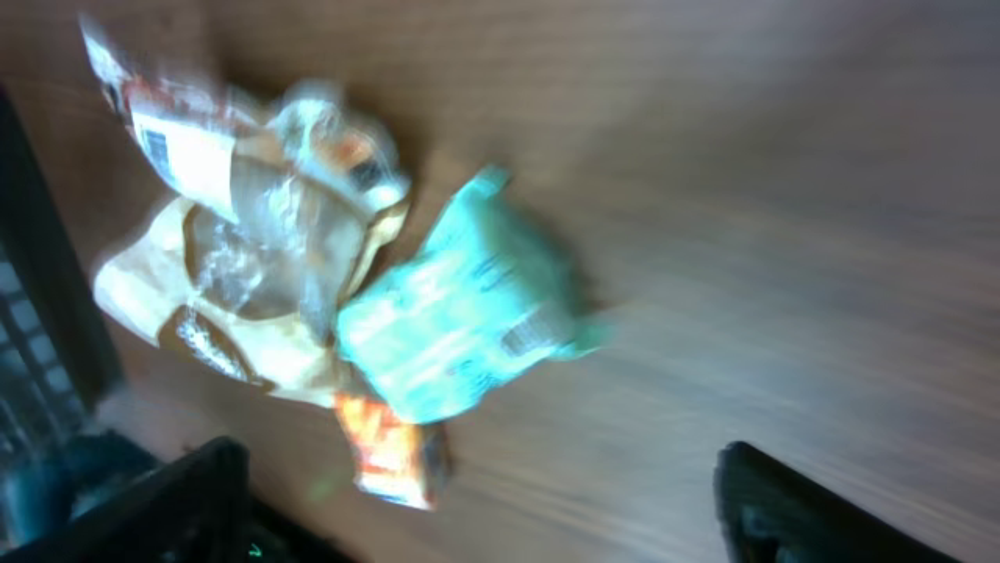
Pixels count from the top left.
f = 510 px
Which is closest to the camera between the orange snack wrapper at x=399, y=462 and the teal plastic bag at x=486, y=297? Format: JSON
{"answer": "teal plastic bag"}
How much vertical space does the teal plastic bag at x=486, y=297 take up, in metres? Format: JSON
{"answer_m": 0.034}
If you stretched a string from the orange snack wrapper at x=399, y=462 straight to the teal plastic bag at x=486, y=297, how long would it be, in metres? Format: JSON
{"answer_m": 0.129}
